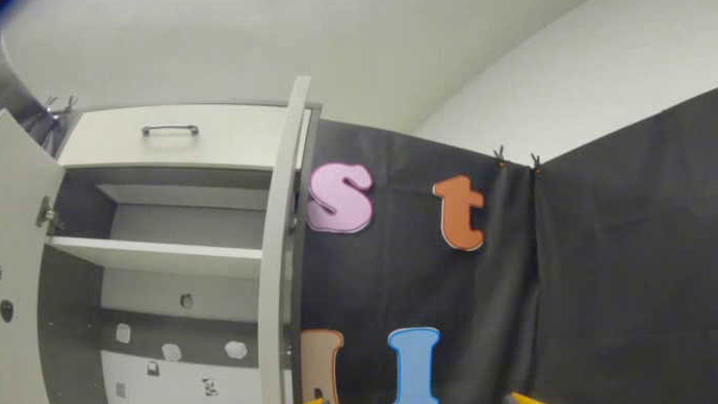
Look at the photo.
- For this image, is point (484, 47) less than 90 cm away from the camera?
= No
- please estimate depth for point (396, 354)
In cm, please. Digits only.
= 79.7
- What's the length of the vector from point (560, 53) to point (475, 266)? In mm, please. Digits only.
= 1299
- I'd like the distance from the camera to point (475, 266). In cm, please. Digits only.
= 96.1
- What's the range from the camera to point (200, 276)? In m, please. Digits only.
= 0.707
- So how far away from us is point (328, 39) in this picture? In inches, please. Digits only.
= 70.2
